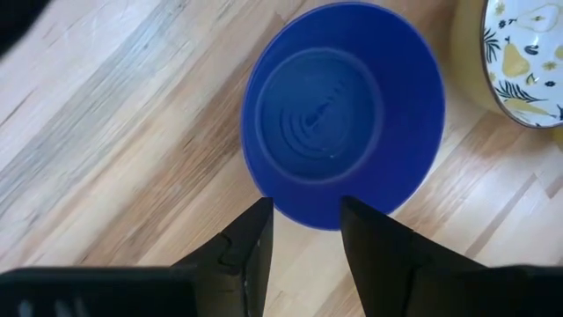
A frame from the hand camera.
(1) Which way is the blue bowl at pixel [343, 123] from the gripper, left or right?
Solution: It's right for the blue bowl at pixel [343, 123].
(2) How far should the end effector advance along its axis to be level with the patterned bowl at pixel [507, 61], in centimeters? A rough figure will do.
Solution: The patterned bowl at pixel [507, 61]: 13 cm.
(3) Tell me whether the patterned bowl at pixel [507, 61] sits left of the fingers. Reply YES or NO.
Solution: NO
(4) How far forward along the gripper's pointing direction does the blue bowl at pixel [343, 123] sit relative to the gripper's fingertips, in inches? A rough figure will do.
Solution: It's 4 in.
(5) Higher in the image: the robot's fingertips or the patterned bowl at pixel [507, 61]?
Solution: The patterned bowl at pixel [507, 61] is higher in the image.
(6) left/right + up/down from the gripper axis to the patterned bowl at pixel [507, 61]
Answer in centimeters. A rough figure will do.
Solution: Move 16 cm to the right and 5 cm up.
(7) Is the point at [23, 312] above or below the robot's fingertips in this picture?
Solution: The point at [23, 312] appears below the robot's fingertips in the picture.
